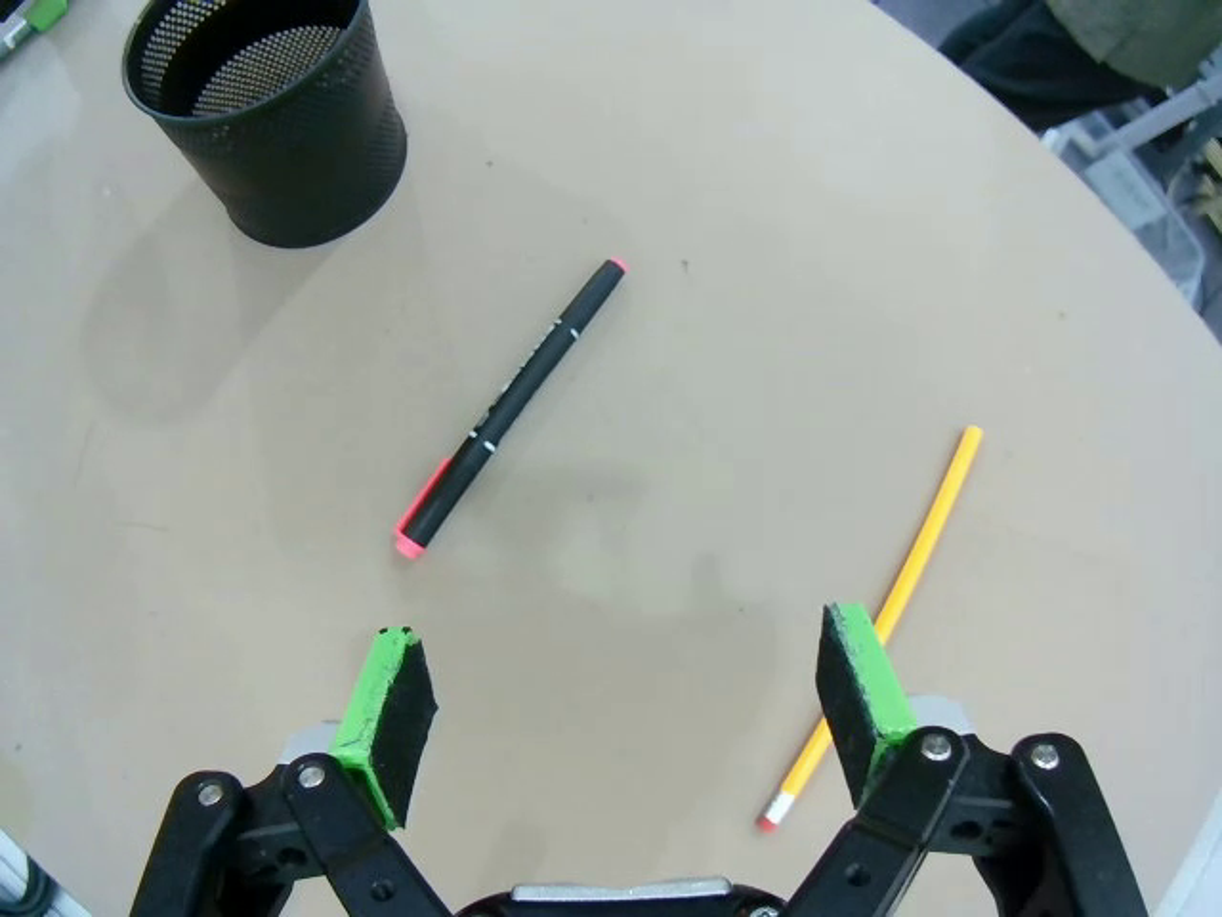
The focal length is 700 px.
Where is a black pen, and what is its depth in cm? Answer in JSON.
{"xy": [455, 472], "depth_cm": 23.6}
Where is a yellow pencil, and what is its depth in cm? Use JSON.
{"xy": [787, 791], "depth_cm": 24.2}
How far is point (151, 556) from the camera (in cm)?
22.3
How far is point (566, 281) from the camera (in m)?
0.254
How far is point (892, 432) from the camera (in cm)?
26.7
